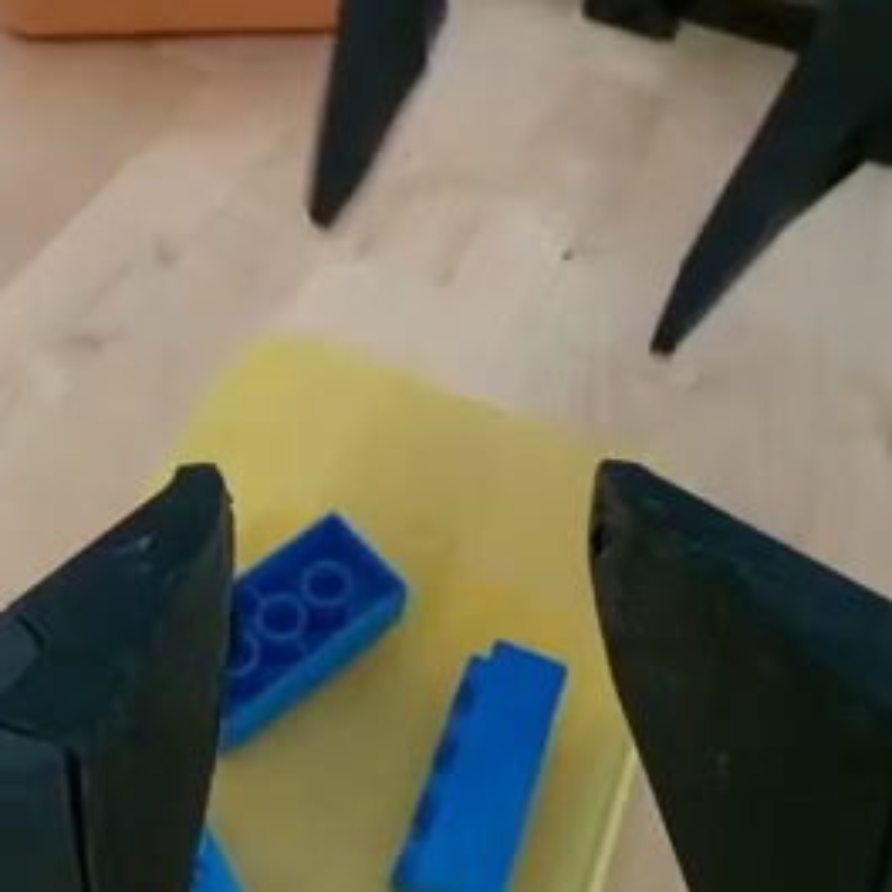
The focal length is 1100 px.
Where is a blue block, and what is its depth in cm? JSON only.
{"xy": [488, 755], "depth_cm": 25.7}
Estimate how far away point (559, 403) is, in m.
0.371
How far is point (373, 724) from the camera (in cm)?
29.3
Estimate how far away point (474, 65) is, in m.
0.500
